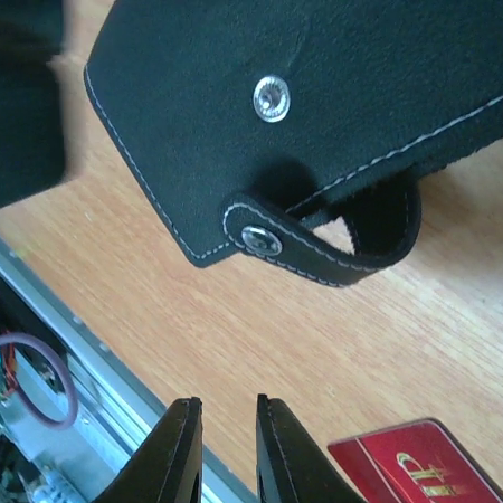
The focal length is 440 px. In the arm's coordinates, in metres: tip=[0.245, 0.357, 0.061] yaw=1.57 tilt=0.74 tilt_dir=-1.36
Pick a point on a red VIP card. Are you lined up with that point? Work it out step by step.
Red VIP card: at (411, 470)
Spot straight below the gripper: (347, 307)
Error right in the picture ≈ 0.031 m
Error up in the picture ≈ -0.051 m
Picture right, in the arm's axes = (cos(yaw), sin(yaw)) = (cos(1.57), sin(1.57)) = (0.001, 1.000)
Picture up, in the arm's axes = (-sin(yaw), cos(yaw)) = (-1.000, 0.001)
Move = error right · picture right + error up · picture up = 0.031 · (0.001, 1.000) + (-0.051) · (-1.000, 0.001) = (0.051, 0.031) m
New position = tip + move = (0.245, 0.357) + (0.051, 0.031) = (0.296, 0.388) m
Length of the move = √(0.051² + 0.031²) = 0.060 m
Lined up (within 0.02 m)? 0.060 ≥ 0.02, so no
